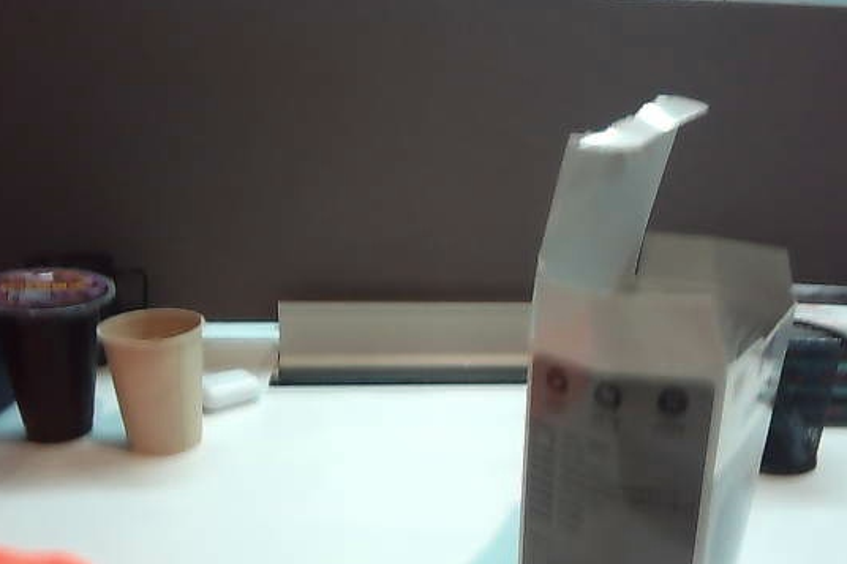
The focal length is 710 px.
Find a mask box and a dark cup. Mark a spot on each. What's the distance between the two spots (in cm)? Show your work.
Mask box: at (650, 473), depth: about 27.6 cm
Dark cup: at (49, 353), depth: about 51.2 cm
Gap across the image: about 36.0 cm
Depth gap = 51.2 - 27.6 = 23.6 cm
Total distance = sqrt(gap across the image^2 + depth gap^2) = sqrt(36.0^2 + 23.6^2) = 43.0 cm
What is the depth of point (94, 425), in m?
0.58
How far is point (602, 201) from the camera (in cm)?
27.5
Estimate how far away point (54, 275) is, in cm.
55.0
